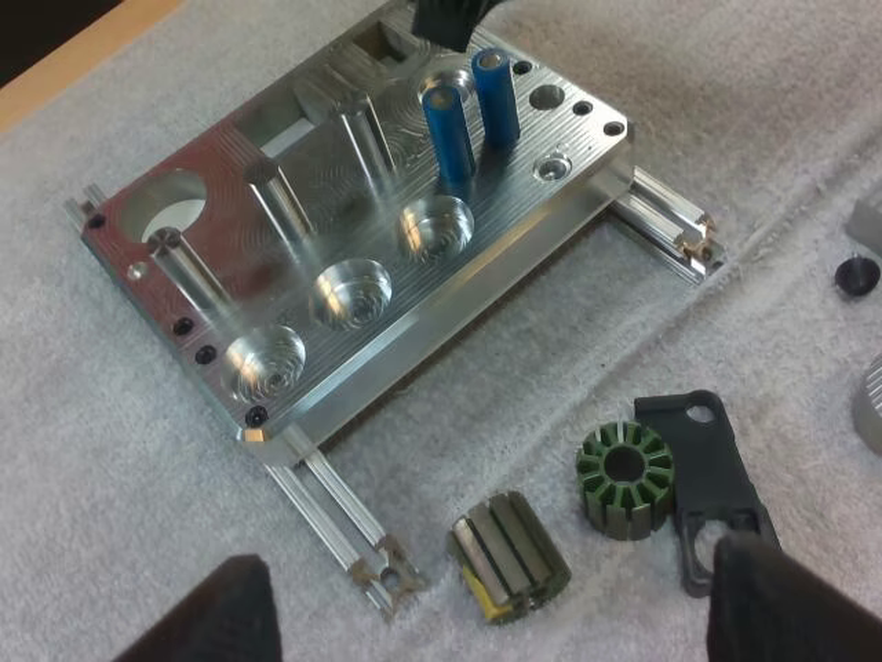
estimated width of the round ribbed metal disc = 3.7 cm
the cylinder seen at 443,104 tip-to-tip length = 4.6 cm
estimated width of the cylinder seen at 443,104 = 1.6 cm
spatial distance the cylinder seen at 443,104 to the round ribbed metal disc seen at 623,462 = 17.5 cm
